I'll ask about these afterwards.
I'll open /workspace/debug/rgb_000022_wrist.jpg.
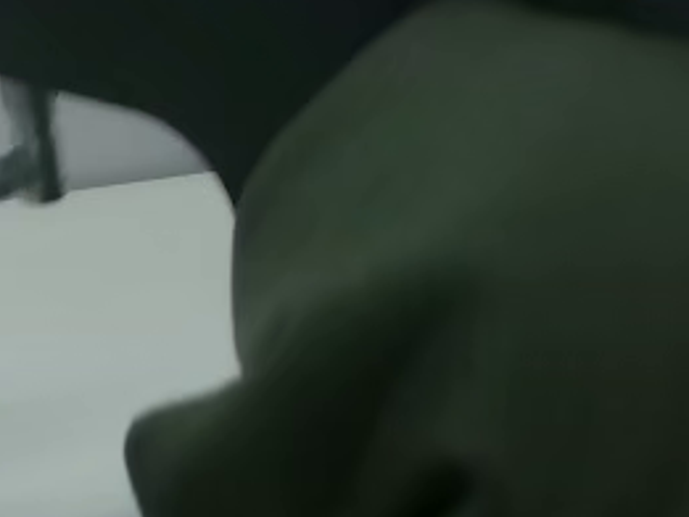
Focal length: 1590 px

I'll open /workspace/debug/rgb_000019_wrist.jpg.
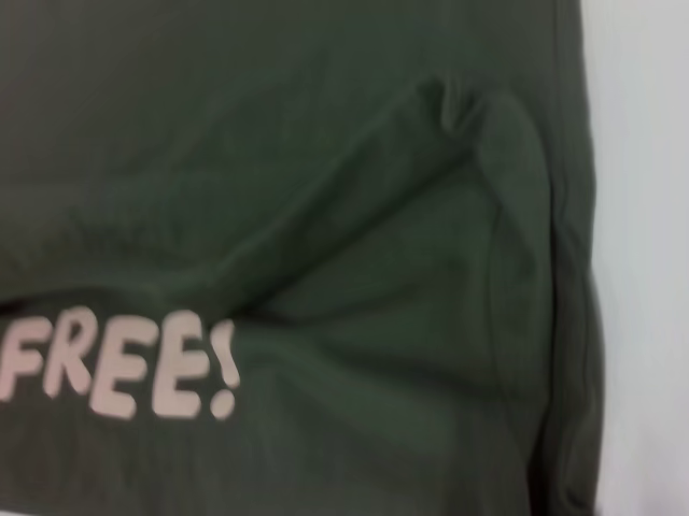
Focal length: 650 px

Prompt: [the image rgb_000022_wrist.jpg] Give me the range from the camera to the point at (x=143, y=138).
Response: 86 centimeters

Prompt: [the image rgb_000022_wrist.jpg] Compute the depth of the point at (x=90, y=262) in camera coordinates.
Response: 72 centimeters

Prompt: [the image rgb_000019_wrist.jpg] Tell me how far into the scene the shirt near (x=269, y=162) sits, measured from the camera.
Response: 36 centimeters

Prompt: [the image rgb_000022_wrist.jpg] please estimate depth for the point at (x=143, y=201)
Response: 82 centimeters

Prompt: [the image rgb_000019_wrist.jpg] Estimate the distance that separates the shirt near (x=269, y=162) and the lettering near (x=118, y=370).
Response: 14 centimeters

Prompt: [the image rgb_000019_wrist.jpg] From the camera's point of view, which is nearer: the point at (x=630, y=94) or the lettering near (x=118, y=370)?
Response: the point at (x=630, y=94)

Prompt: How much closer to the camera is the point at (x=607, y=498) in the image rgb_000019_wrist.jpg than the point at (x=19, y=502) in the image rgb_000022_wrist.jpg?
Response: 24 centimeters

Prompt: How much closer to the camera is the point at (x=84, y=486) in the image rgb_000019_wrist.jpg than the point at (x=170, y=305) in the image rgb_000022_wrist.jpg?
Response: 33 centimeters

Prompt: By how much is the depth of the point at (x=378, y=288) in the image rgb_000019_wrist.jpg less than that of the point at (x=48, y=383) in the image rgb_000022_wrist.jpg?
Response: 27 centimeters

